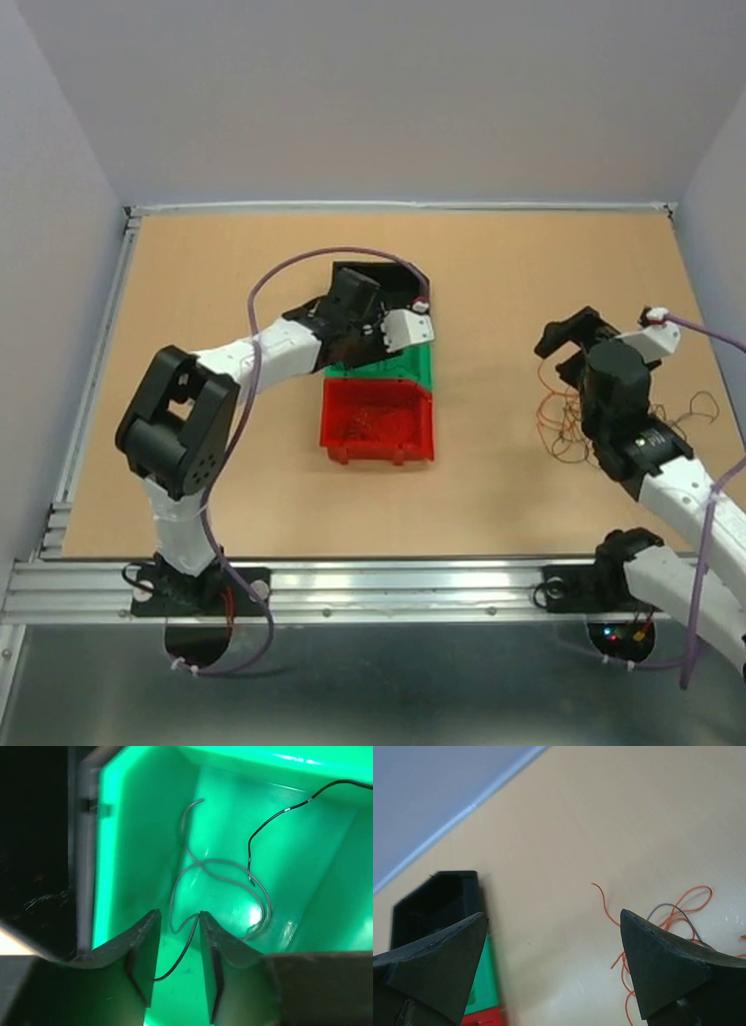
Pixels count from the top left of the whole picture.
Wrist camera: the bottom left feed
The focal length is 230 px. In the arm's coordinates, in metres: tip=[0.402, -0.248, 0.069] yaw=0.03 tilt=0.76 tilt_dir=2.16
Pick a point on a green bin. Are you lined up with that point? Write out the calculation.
Green bin: pixel (134, 833)
Going straight down, the gripper lands at: (179, 914)
Gap right in the picture ~ -0.010 m
Gap up in the picture ~ 0.051 m
Picture right, in the arm's axes = (cos(yaw), sin(yaw)) = (cos(0.03), sin(0.03)) = (1.000, 0.030)
Picture up, in the arm's axes = (-sin(yaw), cos(yaw)) = (-0.030, 1.000)
Move = gap right * picture right + gap up * picture up = -0.010 * (1.000, 0.030) + 0.051 * (-0.030, 1.000) = (-0.012, 0.051) m
New position = tip + move = (0.402, -0.248) + (-0.012, 0.051) = (0.390, -0.197) m
Distance to move = sqrt((-0.012)**2 + 0.051**2) = 0.052 m
Lined up (within 0.02 m)? 0.052 >= 0.02, so no
